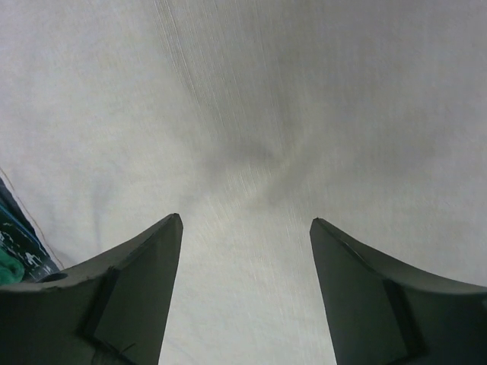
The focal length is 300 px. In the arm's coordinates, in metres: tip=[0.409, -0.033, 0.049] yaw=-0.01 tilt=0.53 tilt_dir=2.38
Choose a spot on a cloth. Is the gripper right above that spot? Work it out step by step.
Cloth: pixel (254, 118)
Spot straight below the gripper: (269, 187)
Offset right in the image ≈ -0.009 m
Offset up in the image ≈ 0.042 m
Image right, in the arm's axes = (cos(yaw), sin(yaw)) = (cos(-0.01), sin(-0.01)) = (1.000, -0.010)
Image up, in the arm's axes = (-sin(yaw), cos(yaw)) = (0.010, 1.000)
Move = offset right × image right + offset up × image up = -0.009 × (1.000, -0.010) + 0.042 × (0.010, 1.000) = (-0.009, 0.042) m
Goal = tip + move = (0.409, -0.033) + (-0.009, 0.042) = (0.400, 0.009) m
Distance to move = √((-0.009)² + 0.042²) = 0.043 m
Lined up (within 0.02 m)? 0.043 ≥ 0.02, so no
